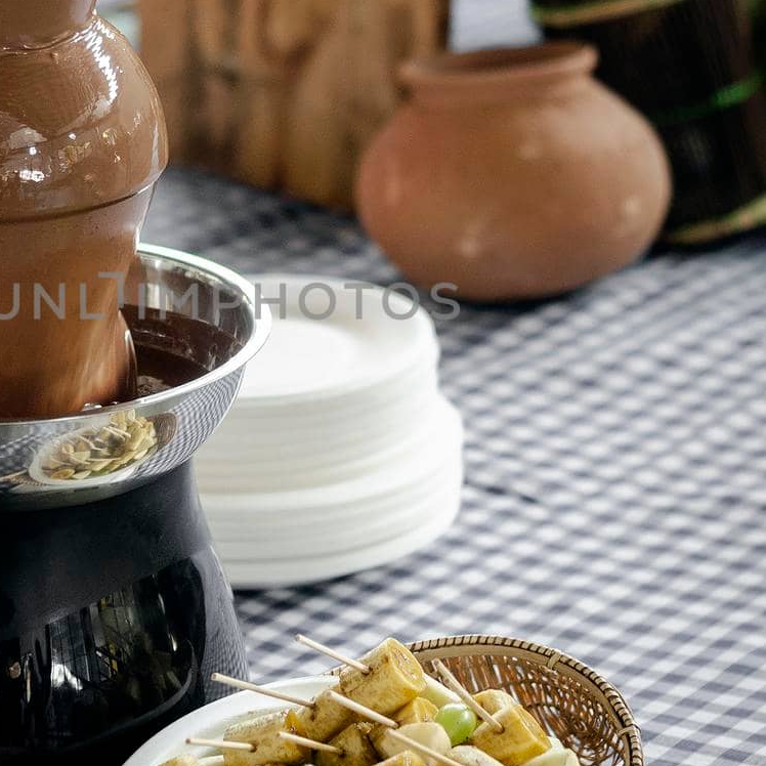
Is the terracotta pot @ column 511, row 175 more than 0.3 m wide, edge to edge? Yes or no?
No.
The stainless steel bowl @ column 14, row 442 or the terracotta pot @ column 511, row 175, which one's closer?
The stainless steel bowl.
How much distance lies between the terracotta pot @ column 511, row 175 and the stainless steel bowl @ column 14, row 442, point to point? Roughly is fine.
89 cm.
